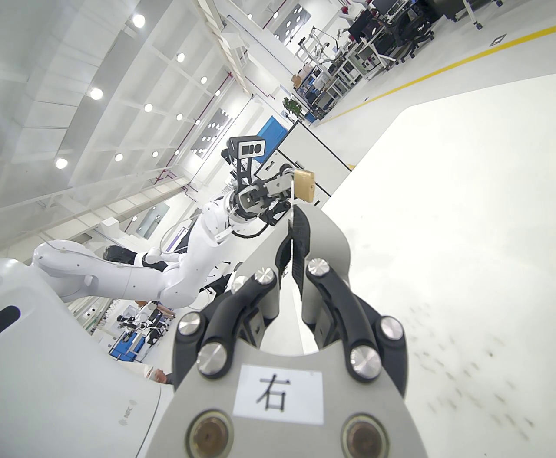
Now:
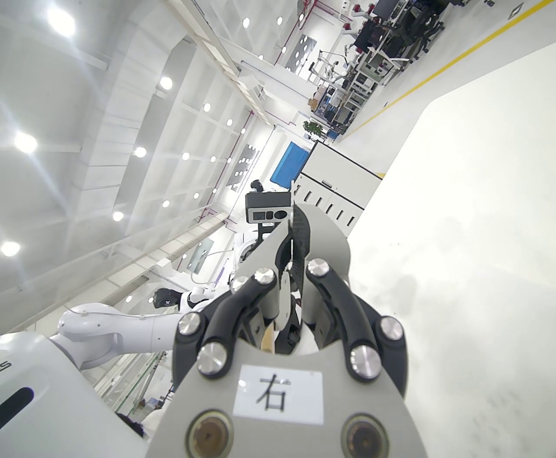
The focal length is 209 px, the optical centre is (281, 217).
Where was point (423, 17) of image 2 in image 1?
[417, 21]
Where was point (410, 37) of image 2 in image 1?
[401, 38]
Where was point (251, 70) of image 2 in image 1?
[237, 28]
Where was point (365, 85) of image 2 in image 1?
[350, 74]
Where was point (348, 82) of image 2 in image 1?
[334, 67]
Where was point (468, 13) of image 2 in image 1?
[457, 30]
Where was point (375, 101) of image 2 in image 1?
[357, 93]
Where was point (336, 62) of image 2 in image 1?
[327, 43]
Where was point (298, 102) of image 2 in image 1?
[282, 75]
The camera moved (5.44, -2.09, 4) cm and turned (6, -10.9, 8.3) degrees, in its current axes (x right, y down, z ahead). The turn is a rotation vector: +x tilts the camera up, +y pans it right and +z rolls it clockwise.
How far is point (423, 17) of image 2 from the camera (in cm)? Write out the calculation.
Same point in image 1: (417, 21)
Lens distortion: too large to triangulate
Estimated depth ≈ 321.8 cm
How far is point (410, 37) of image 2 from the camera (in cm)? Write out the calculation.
Same point in image 1: (401, 38)
Lens distortion: too large to triangulate
Estimated depth ≈ 339.1 cm
